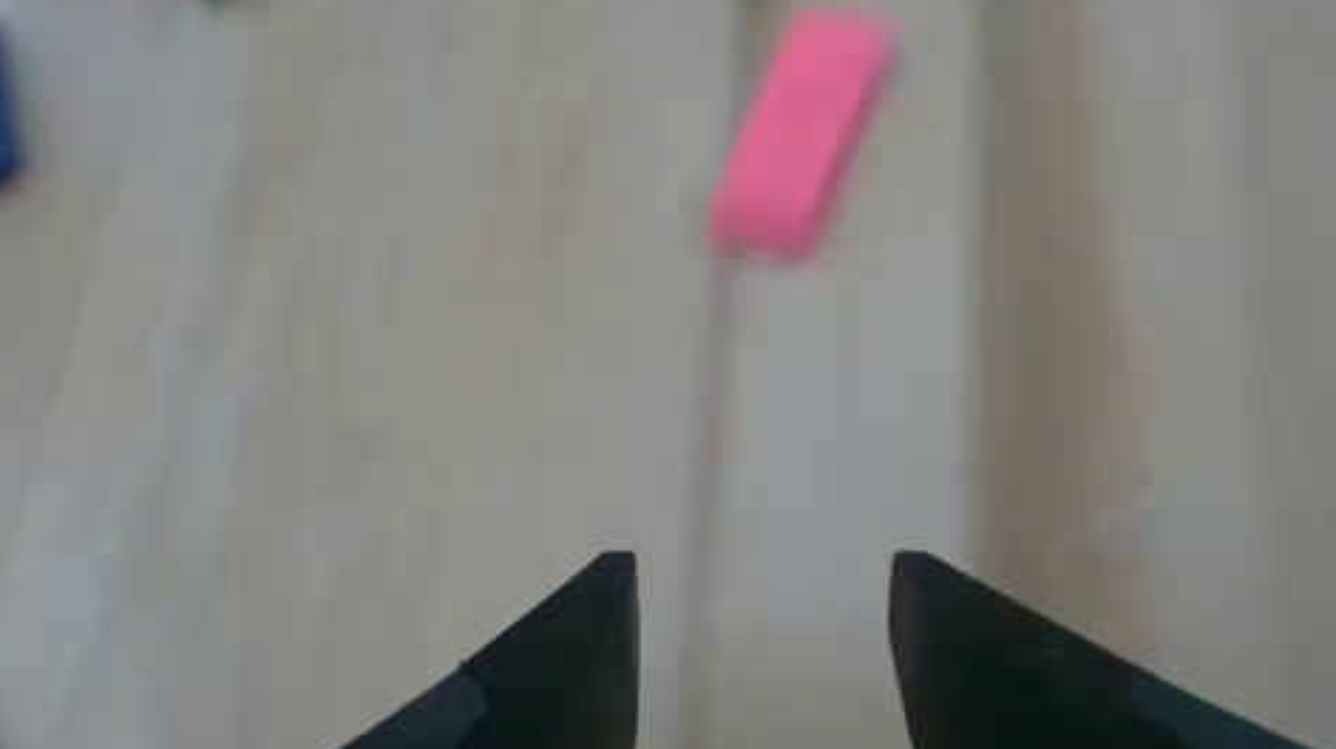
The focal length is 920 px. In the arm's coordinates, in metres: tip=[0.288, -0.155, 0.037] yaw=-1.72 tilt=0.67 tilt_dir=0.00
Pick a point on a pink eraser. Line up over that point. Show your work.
Pink eraser: pixel (826, 72)
Spot straight below the gripper: (781, 636)
Gap right in the picture: about 0.012 m
Gap up in the picture: about 0.106 m
Picture right, in the arm's axes = (cos(yaw), sin(yaw)) = (cos(-1.72), sin(-1.72)) = (-0.149, -0.989)
Picture up, in the arm's axes = (-sin(yaw), cos(yaw)) = (0.989, -0.149)
Move = gap right * picture right + gap up * picture up = 0.012 * (-0.149, -0.989) + 0.106 * (0.989, -0.149) = (0.103, -0.028) m
Goal = tip + move = (0.288, -0.155) + (0.103, -0.028) = (0.391, -0.183) m
Distance to move = sqrt(0.103^2 + (-0.028)^2) = 0.107 m
Lined up to begin with (within 0.02 m)? 0.107 >= 0.02, so no
